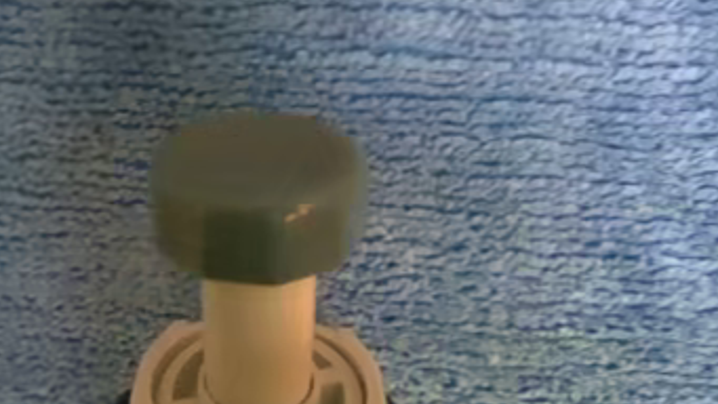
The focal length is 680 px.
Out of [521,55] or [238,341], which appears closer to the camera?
[238,341]

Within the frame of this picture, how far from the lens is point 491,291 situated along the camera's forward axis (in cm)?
14.2

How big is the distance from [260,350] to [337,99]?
65 mm

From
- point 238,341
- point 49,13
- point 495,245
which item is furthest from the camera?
point 495,245

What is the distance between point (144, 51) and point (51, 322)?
0.199 feet

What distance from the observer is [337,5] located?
0.405 ft

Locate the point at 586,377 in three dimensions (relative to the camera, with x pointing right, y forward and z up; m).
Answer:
(0.045, 0.149, -0.035)

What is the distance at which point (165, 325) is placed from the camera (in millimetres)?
137

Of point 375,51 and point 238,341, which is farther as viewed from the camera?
point 375,51

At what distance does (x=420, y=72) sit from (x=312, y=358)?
0.216 feet

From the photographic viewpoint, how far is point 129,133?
0.413ft

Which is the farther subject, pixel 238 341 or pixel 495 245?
pixel 495 245

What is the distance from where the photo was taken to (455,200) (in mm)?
136

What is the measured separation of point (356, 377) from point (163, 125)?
0.07m

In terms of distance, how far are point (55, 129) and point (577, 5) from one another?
0.10 meters

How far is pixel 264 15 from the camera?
123mm

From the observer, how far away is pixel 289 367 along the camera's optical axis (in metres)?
0.08

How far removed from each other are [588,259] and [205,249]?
0.309 ft

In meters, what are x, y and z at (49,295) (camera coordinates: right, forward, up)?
(-0.064, 0.134, -0.020)

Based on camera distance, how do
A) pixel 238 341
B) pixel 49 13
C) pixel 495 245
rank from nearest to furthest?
1. pixel 238 341
2. pixel 49 13
3. pixel 495 245

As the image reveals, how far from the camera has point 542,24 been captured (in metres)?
0.13

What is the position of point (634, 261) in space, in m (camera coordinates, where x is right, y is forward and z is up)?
(0.052, 0.142, -0.011)

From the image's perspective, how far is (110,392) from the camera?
0.463 ft
